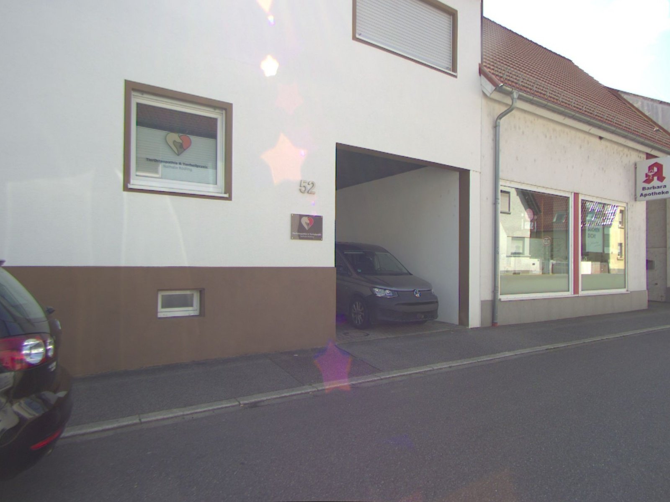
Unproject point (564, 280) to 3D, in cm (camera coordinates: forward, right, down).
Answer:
(1156, 633, 78)

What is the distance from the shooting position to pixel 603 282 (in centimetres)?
1291

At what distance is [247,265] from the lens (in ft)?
20.3

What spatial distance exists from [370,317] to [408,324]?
84cm

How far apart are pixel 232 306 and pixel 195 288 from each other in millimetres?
592

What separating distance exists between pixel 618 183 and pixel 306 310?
1184 centimetres

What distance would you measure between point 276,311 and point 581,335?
655 centimetres

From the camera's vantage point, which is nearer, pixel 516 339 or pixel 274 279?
pixel 274 279

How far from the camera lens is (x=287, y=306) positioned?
6558mm

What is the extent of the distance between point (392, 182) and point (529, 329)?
16.2ft

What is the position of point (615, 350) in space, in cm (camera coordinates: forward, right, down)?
(726, 485, 166)

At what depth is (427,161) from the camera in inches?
352

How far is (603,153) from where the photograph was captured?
12.8m

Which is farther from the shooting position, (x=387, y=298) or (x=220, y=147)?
(x=387, y=298)

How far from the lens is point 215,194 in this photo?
19.7 ft

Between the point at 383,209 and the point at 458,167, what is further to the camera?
the point at 383,209

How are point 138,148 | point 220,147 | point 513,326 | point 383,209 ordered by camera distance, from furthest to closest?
point 383,209 > point 513,326 > point 220,147 > point 138,148

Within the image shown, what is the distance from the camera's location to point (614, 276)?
13.2 m

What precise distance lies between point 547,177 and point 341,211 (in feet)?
19.3

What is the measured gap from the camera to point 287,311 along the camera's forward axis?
6.63 m

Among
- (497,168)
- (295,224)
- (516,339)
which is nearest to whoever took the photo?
(295,224)

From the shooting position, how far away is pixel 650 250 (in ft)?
56.1

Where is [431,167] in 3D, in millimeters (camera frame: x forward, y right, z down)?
(10076, 2317, -1941)
